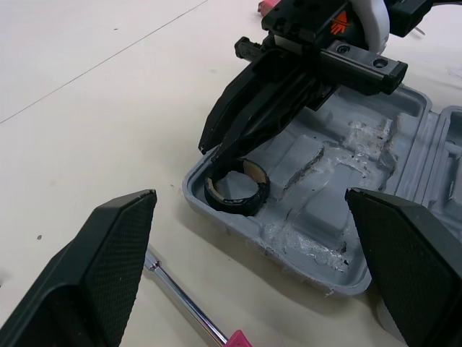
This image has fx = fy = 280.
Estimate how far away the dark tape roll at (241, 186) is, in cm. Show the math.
Actual span ≈ 4.1 cm
Edges: (205, 180), (269, 191)
Apparent span = √((269 - 205)² + (191 - 180)²) = 65 px
Depth = focal length × actual span / apparent span = 280 × 4.1 / 65 = 17.7 cm
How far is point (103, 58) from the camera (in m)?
0.323
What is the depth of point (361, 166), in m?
0.209
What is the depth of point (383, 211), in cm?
7.9
